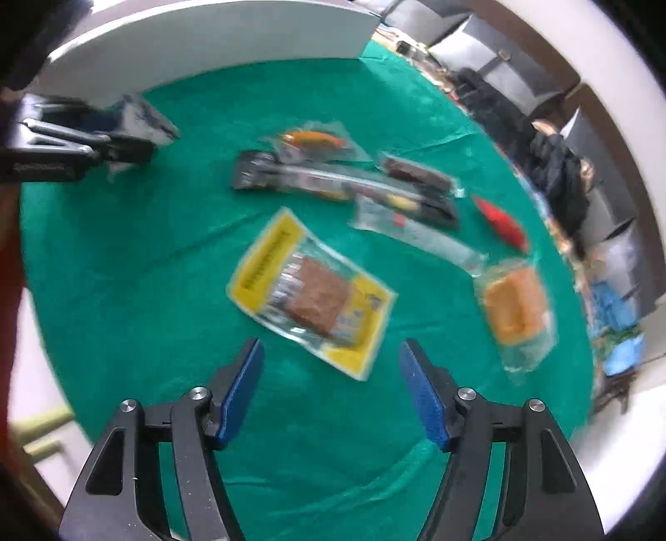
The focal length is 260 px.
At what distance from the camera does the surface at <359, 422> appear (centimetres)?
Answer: 16.9 centimetres
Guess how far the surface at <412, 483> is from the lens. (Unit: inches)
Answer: 6.4 inches
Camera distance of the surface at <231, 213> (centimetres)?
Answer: 17.9 centimetres
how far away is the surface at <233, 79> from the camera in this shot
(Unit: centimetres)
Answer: 22.5 centimetres
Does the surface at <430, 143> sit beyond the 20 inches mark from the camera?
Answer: no
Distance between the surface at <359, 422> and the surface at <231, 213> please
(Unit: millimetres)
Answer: 182 millimetres
